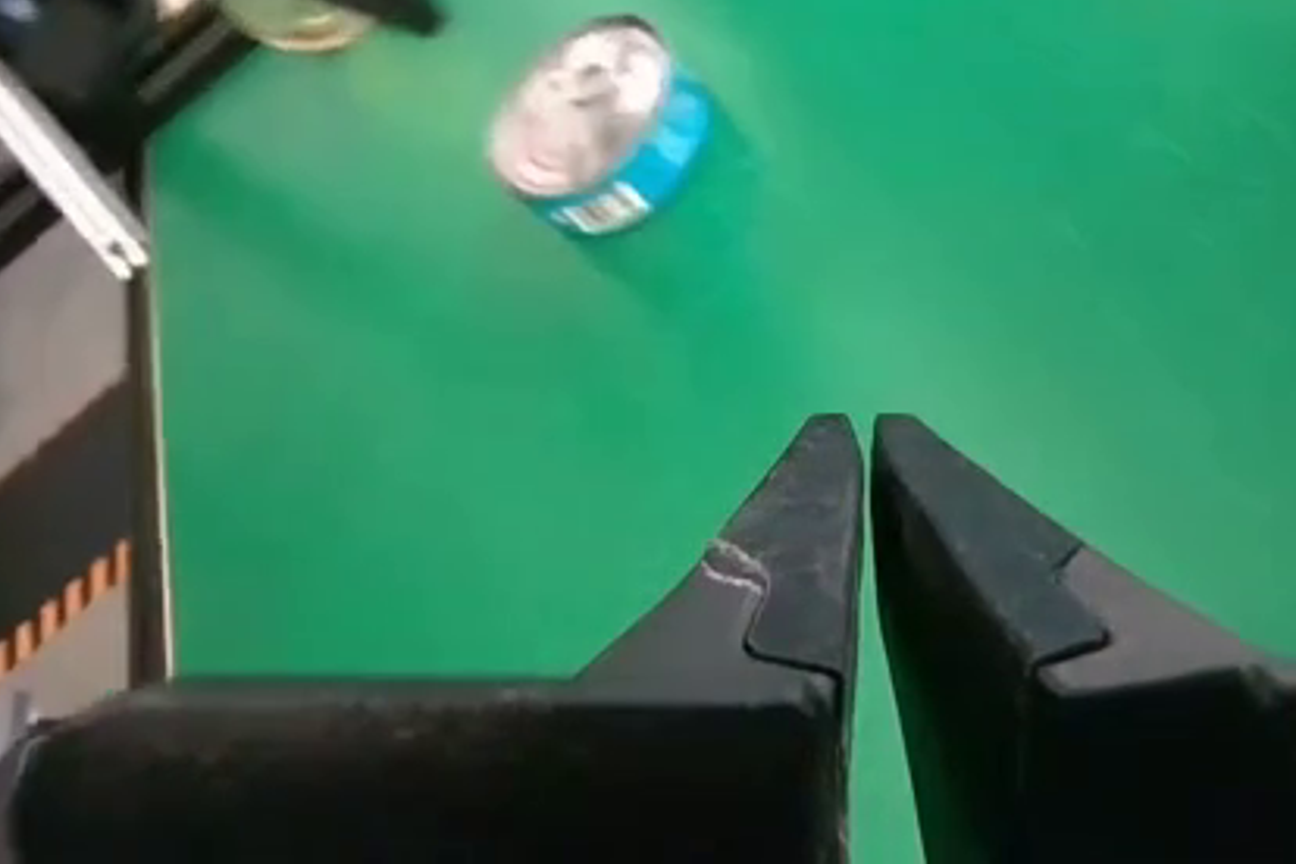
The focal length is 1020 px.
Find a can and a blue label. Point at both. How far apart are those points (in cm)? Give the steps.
Can: at (605, 117), depth ≈ 38.4 cm
Blue label: at (596, 211), depth ≈ 38.7 cm
Difference across the image ≈ 3.5 cm
Depth difference = 38.7 − 38.4 = 0.3 cm
Total distance = √(difference across the image² + depth difference²) = √(3.5² + 0.3²) = 3.5 cm
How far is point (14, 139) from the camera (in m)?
0.553
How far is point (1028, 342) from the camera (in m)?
0.295
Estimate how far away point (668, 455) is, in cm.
33.6
